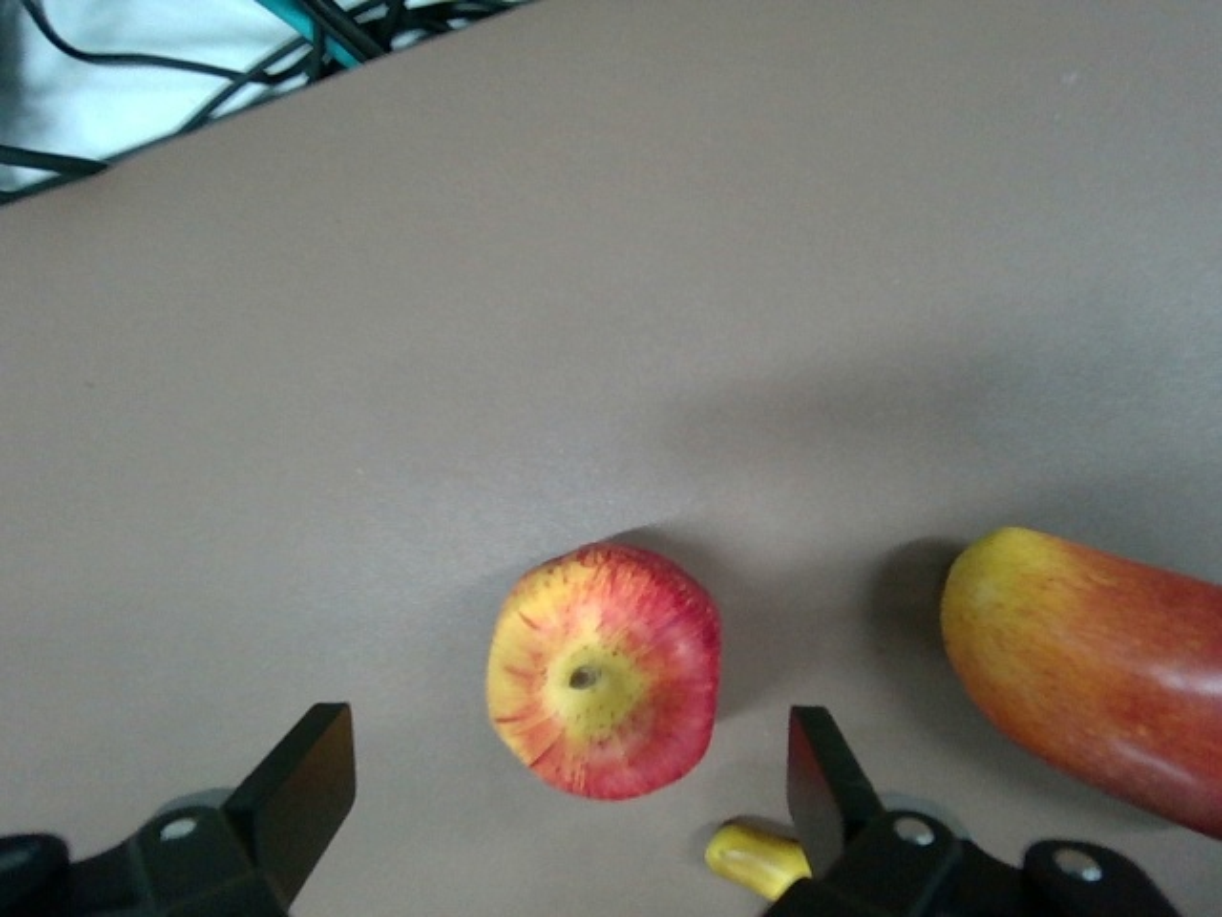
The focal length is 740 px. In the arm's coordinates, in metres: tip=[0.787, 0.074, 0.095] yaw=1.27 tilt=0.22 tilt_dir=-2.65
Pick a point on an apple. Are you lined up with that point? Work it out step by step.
Apple: pixel (606, 671)
Where the gripper would land: (598, 707)
Error right in the image: about 0.002 m
Error up in the image: about 0.010 m
Image right, in the arm's axes = (cos(yaw), sin(yaw)) = (cos(1.27), sin(1.27)) = (0.296, 0.955)
Image up, in the arm's axes = (-sin(yaw), cos(yaw)) = (-0.955, 0.296)
Move = error right * image right + error up * image up = 0.002 * (0.296, 0.955) + 0.010 * (-0.955, 0.296) = (-0.009, 0.005) m
Target = tip + move = (0.787, 0.074) + (-0.009, 0.005) = (0.778, 0.079) m
Length of the move = sqrt((-0.009)^2 + 0.005^2) = 0.010 m
Lined up (within 0.02 m)? 0.010 < 0.02, so yes
